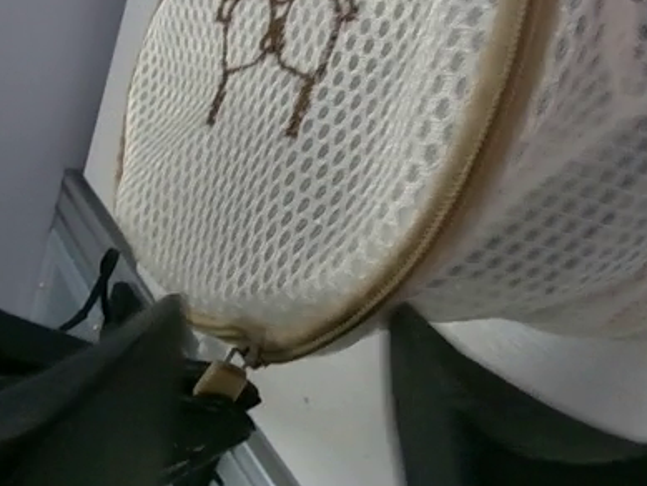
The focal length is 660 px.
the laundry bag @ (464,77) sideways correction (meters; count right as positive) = +0.033
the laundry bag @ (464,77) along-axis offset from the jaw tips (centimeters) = 1.1
